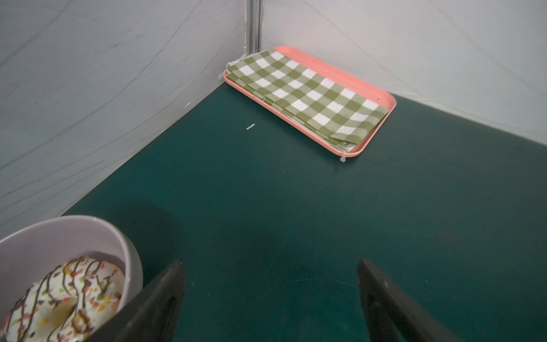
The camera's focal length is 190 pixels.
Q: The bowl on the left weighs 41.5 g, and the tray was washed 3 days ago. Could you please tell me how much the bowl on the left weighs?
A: 41.5 g
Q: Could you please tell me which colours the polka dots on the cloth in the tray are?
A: The cloth has no polka dots; it has a green and white checked pattern.
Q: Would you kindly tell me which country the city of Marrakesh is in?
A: Marrakesh is in Morocco.
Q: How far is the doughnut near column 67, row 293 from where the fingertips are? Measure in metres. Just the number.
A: 0.160
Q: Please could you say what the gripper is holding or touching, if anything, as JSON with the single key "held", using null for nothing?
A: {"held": null}
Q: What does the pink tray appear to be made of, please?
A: Plastic
